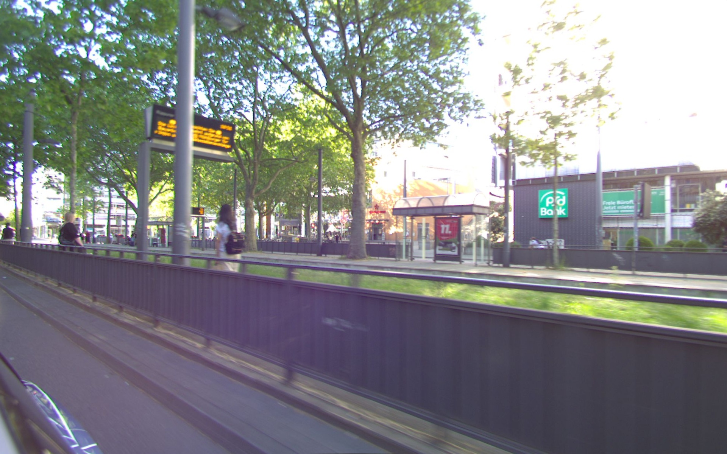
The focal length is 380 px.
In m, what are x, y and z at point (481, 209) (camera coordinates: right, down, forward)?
(5.33, -0.71, 16.29)

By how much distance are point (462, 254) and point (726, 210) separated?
17.1m

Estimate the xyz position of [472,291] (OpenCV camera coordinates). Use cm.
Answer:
(307, 170, 1009)

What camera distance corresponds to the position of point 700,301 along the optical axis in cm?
842

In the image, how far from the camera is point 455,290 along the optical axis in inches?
386

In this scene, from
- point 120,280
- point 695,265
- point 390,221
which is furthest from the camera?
point 390,221

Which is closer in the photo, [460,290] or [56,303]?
[56,303]

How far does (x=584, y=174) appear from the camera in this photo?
3367 cm

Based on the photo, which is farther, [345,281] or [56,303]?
[345,281]

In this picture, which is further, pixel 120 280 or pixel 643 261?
pixel 643 261

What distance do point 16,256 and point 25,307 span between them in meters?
7.18

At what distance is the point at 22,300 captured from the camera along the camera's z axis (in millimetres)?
8088

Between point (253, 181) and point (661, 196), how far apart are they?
32.5 m

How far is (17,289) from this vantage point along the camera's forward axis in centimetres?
958

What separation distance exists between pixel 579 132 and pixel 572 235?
24738mm

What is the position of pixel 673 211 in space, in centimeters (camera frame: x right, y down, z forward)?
(2548, -113, 3052)

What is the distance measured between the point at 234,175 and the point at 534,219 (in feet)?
153

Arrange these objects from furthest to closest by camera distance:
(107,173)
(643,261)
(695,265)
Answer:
(107,173) → (643,261) → (695,265)

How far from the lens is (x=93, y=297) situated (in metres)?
7.24

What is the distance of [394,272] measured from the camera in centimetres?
1431

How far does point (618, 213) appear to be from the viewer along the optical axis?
32.7 m

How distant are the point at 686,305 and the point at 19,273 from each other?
18131mm

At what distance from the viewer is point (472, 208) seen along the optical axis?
51.7ft
